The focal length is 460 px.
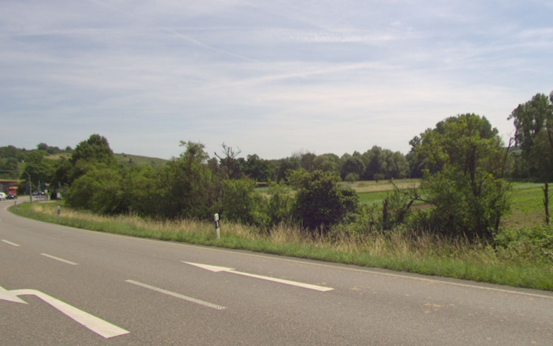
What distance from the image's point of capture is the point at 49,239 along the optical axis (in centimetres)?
1850

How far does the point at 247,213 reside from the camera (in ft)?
82.7

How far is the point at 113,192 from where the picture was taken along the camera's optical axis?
42.9m

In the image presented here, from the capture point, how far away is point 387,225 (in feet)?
61.4

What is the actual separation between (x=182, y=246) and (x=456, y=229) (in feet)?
32.7

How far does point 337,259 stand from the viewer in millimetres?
10409

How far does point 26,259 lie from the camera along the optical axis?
12197 mm

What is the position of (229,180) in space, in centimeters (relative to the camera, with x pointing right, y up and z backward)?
(-292, -46, -2895)

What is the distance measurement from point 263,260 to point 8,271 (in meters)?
5.40

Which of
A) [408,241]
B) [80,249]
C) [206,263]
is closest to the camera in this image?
[206,263]

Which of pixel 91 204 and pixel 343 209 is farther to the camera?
pixel 91 204

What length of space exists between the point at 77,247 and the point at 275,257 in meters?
7.39

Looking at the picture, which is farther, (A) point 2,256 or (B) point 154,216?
(B) point 154,216

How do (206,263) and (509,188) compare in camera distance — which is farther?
(509,188)

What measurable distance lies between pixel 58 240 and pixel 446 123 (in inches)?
586

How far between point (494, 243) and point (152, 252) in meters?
11.0

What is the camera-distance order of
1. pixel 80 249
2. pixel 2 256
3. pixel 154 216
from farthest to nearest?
pixel 154 216, pixel 80 249, pixel 2 256

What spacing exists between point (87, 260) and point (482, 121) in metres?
13.3

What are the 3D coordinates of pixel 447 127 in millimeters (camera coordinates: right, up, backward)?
(5822, 1501, -15306)

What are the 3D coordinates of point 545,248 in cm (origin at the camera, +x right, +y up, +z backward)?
(863, -234, -1408)

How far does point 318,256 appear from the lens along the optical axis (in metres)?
10.8

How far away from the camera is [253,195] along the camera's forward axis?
75.7ft

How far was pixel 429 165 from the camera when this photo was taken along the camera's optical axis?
18252 mm
